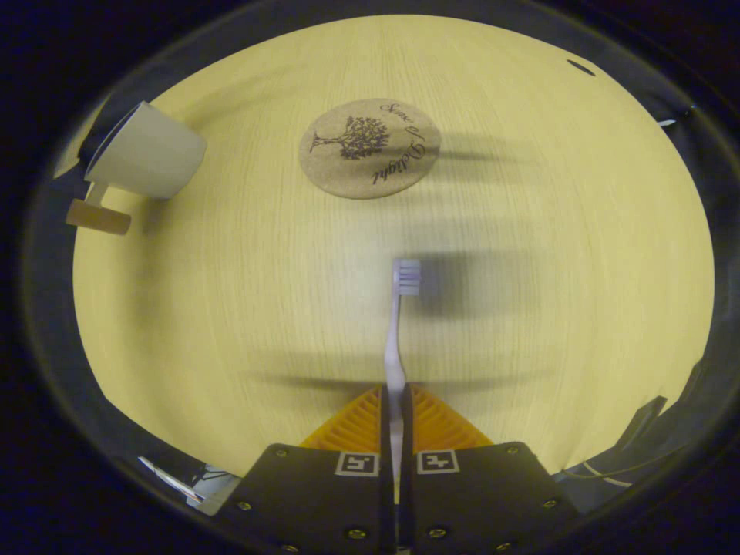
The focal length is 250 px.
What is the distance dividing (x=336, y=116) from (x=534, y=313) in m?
0.214

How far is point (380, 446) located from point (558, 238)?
0.558ft

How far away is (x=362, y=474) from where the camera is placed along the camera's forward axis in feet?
0.185

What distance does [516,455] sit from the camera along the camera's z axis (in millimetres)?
55

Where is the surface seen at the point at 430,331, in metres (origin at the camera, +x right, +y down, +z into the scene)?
(0.036, 0.036, 0.146)

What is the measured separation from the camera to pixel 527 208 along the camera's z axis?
0.450 feet

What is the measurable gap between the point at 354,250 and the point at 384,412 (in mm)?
105

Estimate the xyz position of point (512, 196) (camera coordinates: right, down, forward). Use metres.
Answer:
(0.091, -0.062, 0.139)

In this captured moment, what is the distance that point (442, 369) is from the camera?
0.144m

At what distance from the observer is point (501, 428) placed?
0.135 metres

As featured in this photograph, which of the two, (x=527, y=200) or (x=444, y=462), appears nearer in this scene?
(x=444, y=462)

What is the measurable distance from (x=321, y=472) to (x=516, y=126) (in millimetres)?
254

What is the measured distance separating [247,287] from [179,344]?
106 mm

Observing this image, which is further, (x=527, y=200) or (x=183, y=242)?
(x=183, y=242)

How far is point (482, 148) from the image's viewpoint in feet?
0.468

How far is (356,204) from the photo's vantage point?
15.5 centimetres

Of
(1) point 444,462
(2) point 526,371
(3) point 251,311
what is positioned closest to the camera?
(1) point 444,462

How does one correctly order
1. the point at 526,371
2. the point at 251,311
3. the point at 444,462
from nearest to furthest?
the point at 444,462 < the point at 526,371 < the point at 251,311

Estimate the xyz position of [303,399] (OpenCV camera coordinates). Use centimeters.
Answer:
(-4.9, 9.6, 15.5)

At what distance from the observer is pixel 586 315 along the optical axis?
4.96 inches

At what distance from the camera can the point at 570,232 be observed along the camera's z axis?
131 mm

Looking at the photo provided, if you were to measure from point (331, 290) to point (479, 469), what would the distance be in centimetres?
13.2

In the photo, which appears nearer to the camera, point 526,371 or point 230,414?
point 526,371
